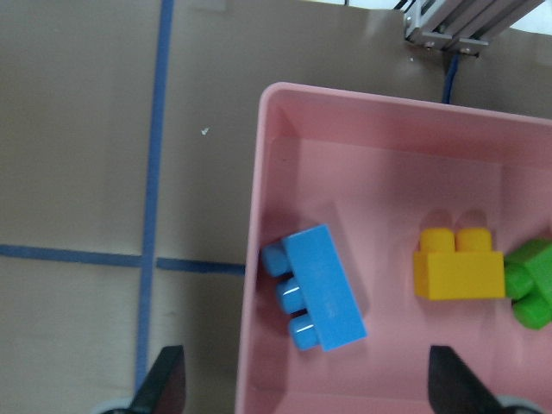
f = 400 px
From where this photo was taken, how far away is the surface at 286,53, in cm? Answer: roughly 34.7 centimeters
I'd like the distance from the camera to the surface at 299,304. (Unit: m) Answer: roughly 0.314 meters
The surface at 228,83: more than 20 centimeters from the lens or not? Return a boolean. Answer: true
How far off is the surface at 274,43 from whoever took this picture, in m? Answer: roughly 0.347 meters
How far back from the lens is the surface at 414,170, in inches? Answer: roughly 13.8 inches
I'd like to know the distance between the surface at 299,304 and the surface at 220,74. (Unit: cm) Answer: roughly 20.3 centimeters
